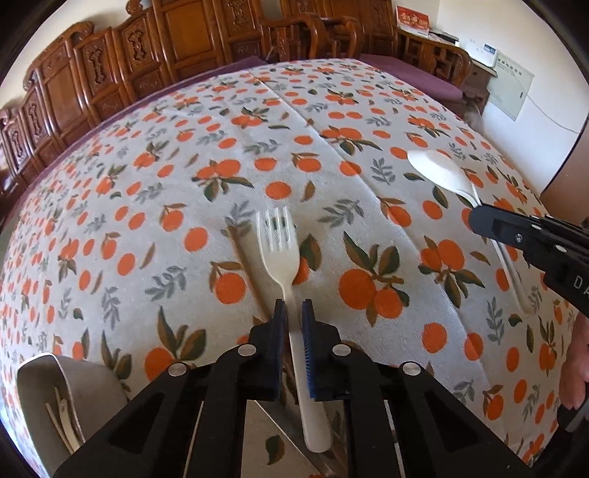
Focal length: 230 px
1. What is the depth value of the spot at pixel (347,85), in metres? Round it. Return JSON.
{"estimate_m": 0.30}
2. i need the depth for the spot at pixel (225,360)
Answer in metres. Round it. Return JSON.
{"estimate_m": 0.07}
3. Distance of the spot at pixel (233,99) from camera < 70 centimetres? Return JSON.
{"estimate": true}
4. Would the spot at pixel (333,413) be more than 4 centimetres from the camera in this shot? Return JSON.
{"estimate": true}
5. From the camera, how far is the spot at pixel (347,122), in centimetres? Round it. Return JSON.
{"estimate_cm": 23}
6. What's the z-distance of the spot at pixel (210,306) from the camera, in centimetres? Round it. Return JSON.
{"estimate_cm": 14}
